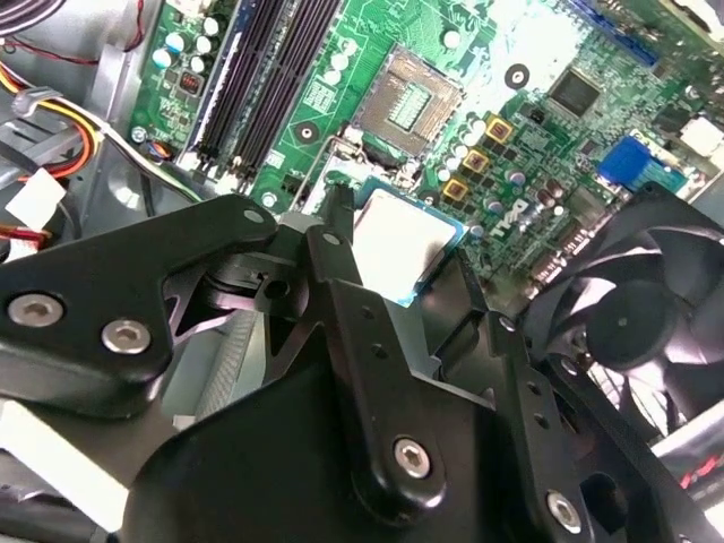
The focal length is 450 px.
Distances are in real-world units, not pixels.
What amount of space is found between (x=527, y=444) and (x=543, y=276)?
0.211m

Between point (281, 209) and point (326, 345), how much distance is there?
0.177m

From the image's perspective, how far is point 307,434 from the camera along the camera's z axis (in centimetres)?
6.6

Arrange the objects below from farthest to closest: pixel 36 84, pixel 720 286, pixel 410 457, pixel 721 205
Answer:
1. pixel 36 84
2. pixel 721 205
3. pixel 720 286
4. pixel 410 457

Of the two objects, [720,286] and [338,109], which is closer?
[720,286]

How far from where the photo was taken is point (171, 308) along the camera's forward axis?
8.9cm

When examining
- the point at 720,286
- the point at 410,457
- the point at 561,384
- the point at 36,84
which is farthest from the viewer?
the point at 36,84

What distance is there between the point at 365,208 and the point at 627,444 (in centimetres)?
9.2

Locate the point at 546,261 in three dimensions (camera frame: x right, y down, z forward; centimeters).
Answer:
(11.1, -0.4, 26.7)

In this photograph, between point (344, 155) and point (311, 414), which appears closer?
point (311, 414)

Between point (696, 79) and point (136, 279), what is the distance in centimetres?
22.2

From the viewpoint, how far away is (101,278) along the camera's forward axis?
0.232ft

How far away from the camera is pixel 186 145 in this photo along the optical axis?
0.199 metres

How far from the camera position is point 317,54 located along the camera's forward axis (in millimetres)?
207

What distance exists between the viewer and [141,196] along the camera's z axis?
25.8cm

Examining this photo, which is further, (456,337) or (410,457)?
(456,337)

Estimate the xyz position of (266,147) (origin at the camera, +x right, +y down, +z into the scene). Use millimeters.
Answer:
(-48, -62, 228)

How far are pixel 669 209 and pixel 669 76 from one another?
0.082 meters

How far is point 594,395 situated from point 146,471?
10.1cm

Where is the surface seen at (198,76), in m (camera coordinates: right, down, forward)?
(-0.075, -0.089, 0.204)

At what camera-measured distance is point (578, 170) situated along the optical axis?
239mm

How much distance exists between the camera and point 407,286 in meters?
0.157

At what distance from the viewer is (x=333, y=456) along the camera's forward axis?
6.5cm
